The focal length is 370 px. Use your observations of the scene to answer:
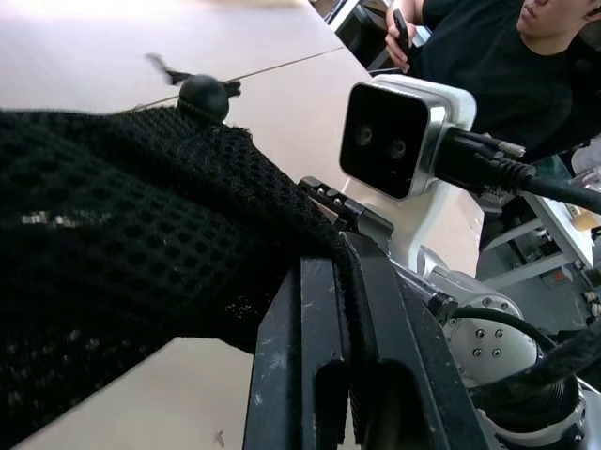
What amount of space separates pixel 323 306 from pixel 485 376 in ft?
0.627

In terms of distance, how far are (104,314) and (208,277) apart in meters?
0.020

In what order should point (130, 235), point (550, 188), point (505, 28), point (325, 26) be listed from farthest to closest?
1. point (505, 28)
2. point (325, 26)
3. point (550, 188)
4. point (130, 235)

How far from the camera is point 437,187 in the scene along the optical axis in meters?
0.159

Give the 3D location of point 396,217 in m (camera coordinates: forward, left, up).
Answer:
(0.168, -0.043, 0.004)

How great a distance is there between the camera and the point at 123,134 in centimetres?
7.2

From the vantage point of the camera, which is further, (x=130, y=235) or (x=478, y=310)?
(x=478, y=310)

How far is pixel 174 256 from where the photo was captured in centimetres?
7.0

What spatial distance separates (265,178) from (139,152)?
0.086 feet

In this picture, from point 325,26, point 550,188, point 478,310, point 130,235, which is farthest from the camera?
point 325,26

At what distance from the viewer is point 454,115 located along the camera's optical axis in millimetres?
145

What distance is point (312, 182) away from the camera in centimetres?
16.3

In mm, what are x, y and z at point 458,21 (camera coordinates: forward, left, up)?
(950, -407, 535)

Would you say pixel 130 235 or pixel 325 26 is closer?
pixel 130 235

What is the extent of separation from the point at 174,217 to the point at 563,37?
1.078 m

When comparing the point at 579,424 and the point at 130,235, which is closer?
the point at 130,235

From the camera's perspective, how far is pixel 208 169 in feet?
0.258

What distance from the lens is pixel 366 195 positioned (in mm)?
168

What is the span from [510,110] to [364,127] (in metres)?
0.922

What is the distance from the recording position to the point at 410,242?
0.168 metres

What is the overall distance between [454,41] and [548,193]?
0.998 metres

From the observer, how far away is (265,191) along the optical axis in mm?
78

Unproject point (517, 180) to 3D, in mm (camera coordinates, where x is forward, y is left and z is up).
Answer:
(127, -75, 16)
